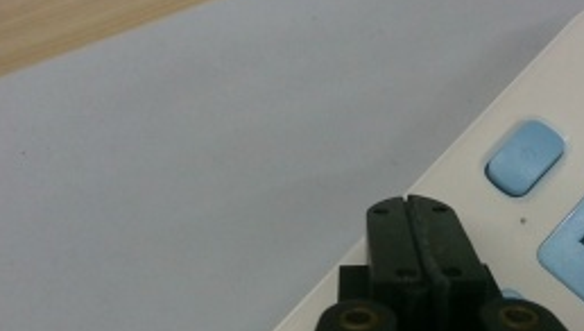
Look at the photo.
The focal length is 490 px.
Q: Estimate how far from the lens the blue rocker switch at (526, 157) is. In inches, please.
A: 4.2 inches from the camera.
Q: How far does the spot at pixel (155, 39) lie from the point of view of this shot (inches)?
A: Roughly 7.8 inches from the viewpoint.
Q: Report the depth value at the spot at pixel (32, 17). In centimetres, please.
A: I'd say 25.7 centimetres.
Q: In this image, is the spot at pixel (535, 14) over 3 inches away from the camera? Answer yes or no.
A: Yes.
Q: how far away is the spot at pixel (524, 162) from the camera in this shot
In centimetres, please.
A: Depth: 10.6 centimetres.
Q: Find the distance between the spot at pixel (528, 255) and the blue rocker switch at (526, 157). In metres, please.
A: My estimate is 0.022 metres.
